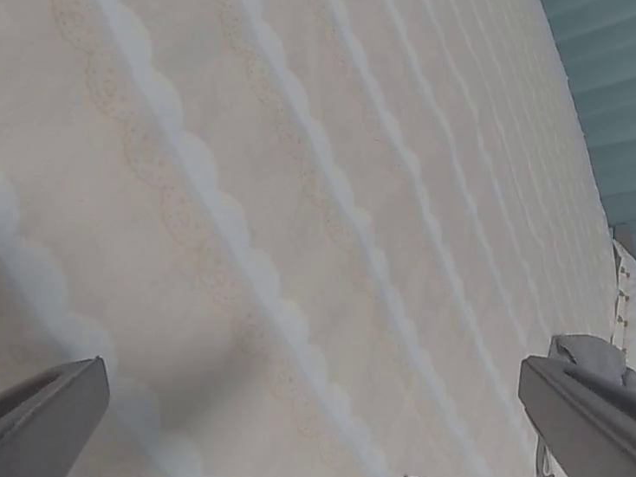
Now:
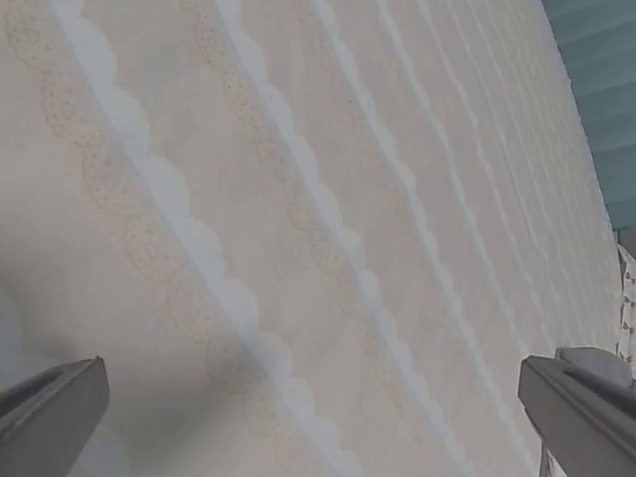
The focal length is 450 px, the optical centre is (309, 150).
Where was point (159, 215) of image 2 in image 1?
[191, 187]
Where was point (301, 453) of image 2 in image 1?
[316, 417]
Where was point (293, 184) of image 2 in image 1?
[309, 164]
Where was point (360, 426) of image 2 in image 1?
[370, 395]
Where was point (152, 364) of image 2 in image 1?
[185, 325]
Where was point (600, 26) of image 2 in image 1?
[596, 24]
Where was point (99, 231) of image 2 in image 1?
[138, 200]
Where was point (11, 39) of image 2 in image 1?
[58, 21]
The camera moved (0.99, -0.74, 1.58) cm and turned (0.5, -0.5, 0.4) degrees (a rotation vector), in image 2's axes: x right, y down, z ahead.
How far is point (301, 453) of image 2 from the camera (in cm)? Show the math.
Match in image 1: (316, 417)
Lens distortion: too large to triangulate
Depth by eye ≈ 18.3 cm
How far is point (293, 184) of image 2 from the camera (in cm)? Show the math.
Match in image 1: (309, 164)
Lens distortion: small
With the camera's turn undone = (309, 164) rotated by (-0.5, 0.5, -0.4) degrees = (313, 168)
Shift in x = 313 − 293 = 20 px
Pixels from centre = 313 − 309 = 4 px
Depth = (focal length × move right − pixels from centre × move ahead) ÷ shift = (450 × 0.99 − 4 × 1.58) ÷ 20 = (445.5 − 6.32) ÷ 20 = 439.18 ÷ 20 = 22.0 cm
